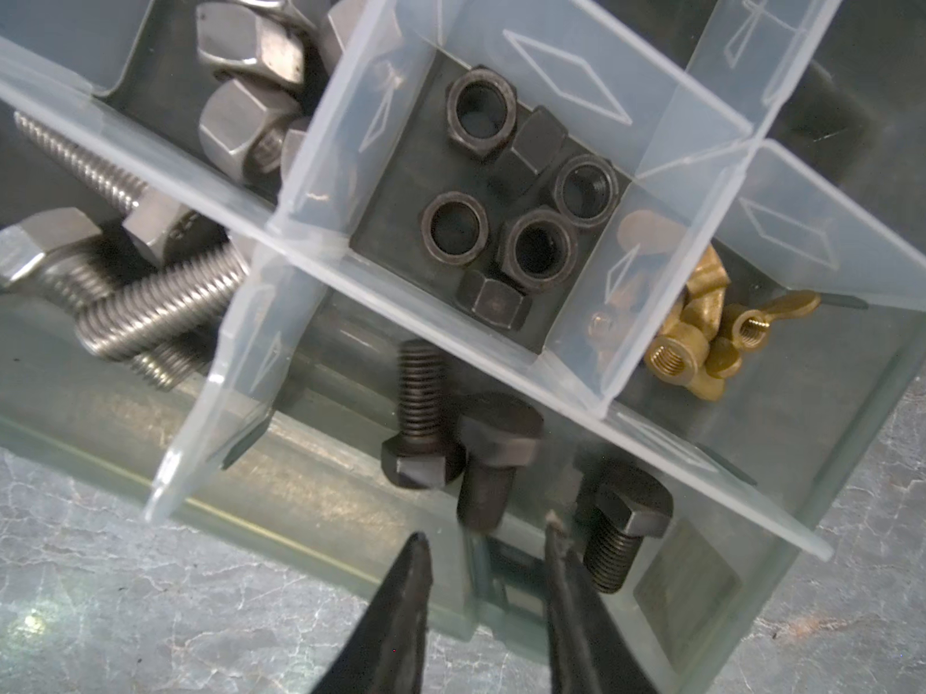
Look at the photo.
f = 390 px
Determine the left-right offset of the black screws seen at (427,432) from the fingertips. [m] 0.021m to the left
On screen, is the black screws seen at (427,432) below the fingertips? no
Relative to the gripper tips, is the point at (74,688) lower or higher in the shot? lower
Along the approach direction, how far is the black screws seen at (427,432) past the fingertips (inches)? 1.4in
